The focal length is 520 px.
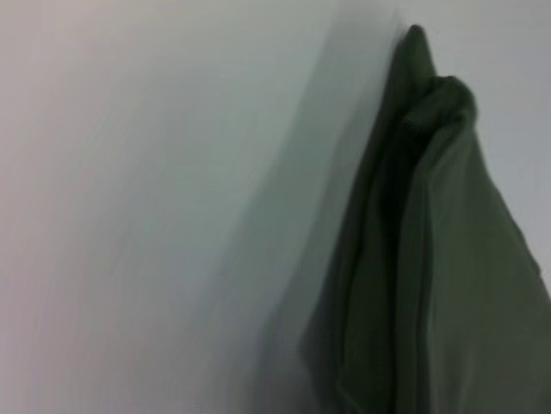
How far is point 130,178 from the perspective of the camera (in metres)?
0.146

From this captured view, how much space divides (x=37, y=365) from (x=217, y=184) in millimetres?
73

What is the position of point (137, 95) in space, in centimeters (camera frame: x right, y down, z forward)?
(-3.7, -3.2, 14.7)

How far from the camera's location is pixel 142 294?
149 millimetres

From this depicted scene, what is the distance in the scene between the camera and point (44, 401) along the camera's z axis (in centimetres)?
12.8

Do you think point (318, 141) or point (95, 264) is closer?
point (95, 264)

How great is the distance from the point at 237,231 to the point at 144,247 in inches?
1.46

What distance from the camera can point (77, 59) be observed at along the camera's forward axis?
135 mm

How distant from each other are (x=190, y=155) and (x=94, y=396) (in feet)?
0.238

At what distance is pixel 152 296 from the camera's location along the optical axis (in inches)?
5.95

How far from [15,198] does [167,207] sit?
1.68 inches

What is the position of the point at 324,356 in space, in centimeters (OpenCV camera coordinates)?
(2.2, 5.9, 21.3)

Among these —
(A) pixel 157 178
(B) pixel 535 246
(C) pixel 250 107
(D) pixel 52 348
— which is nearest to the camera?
(D) pixel 52 348

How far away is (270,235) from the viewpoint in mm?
190

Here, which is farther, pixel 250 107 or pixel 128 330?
pixel 250 107

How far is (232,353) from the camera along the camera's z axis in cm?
17.5

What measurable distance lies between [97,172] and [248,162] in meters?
0.057

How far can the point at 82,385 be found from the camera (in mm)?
135

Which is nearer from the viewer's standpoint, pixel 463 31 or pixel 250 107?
pixel 250 107

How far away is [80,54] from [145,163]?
0.033 meters

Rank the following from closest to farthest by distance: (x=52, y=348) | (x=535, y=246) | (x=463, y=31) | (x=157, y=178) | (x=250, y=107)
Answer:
(x=52, y=348) → (x=157, y=178) → (x=250, y=107) → (x=463, y=31) → (x=535, y=246)

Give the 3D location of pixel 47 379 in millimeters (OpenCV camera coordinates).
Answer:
(-54, 41, 129)

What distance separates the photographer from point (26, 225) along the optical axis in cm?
12.5
